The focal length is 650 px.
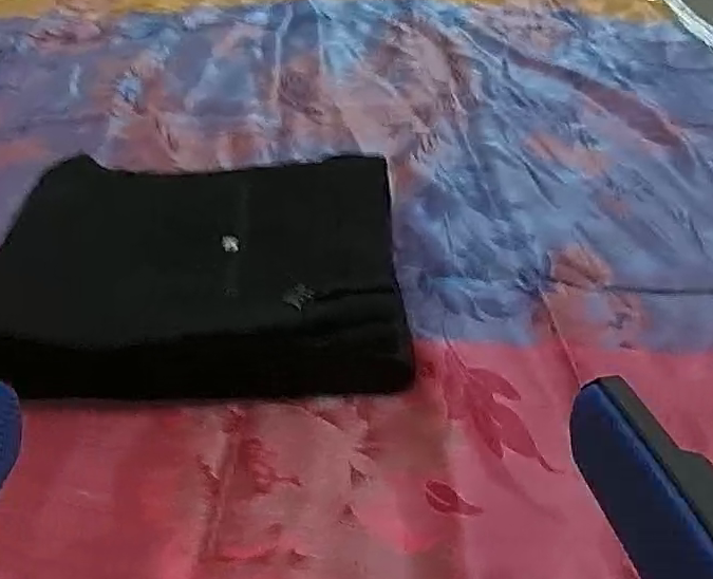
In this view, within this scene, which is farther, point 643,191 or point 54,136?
point 54,136

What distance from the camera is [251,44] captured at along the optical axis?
783 mm

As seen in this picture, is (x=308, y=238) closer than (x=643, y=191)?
Yes

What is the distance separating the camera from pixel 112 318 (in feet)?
1.244

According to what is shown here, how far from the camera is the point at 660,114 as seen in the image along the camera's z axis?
0.642m

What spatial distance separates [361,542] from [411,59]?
586 mm

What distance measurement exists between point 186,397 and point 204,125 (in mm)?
338

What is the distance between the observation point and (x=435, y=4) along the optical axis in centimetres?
88.7

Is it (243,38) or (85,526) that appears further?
(243,38)

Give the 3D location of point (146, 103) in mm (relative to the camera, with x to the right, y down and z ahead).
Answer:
(-231, -203, 669)

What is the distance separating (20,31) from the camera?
84.5 centimetres

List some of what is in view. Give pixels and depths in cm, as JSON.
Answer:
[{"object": "bedspread", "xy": [493, 99], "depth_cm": 66.0}]

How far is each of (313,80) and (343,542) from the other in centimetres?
53.3

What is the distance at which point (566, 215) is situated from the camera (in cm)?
52.1

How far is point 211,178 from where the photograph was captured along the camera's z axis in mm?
496

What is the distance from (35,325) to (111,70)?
1.607ft

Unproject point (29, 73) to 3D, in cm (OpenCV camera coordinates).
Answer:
(-42.7, -27.4, 73.8)

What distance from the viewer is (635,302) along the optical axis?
1.460 feet
